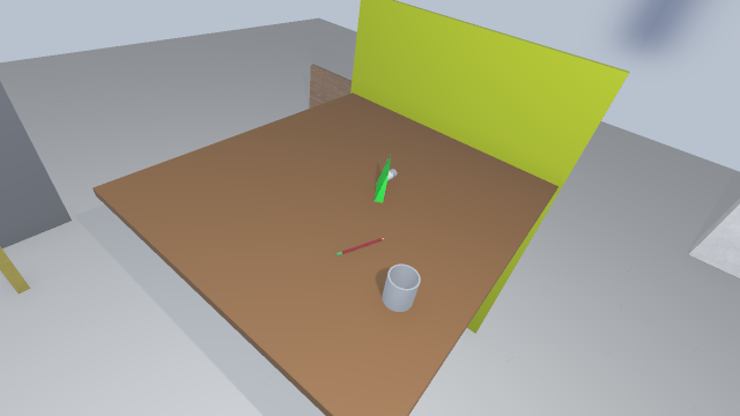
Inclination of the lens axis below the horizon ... 39°
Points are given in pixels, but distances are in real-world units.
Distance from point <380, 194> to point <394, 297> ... 0.366 meters
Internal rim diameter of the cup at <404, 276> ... 0.062 meters
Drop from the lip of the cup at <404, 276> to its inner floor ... 0.071 meters
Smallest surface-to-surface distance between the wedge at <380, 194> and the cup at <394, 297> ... 0.300 meters
